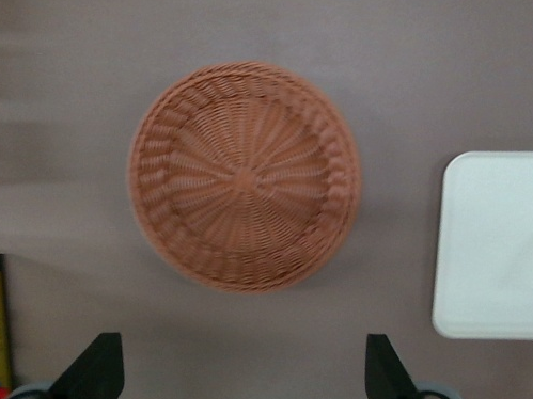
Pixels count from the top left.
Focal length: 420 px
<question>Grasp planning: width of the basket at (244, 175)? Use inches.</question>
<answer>11.4 inches.</answer>
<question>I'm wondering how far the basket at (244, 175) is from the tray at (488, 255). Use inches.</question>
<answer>14.1 inches.</answer>
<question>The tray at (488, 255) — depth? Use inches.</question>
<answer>22.6 inches.</answer>
